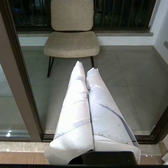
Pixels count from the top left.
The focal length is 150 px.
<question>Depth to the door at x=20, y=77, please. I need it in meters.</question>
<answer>Close to 0.709 meters.</answer>
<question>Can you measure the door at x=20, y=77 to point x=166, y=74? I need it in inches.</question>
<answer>Looks like 68.9 inches.</answer>
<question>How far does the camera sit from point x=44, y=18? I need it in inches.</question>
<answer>That's 83.1 inches.</answer>
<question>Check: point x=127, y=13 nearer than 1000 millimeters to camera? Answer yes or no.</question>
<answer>no</answer>
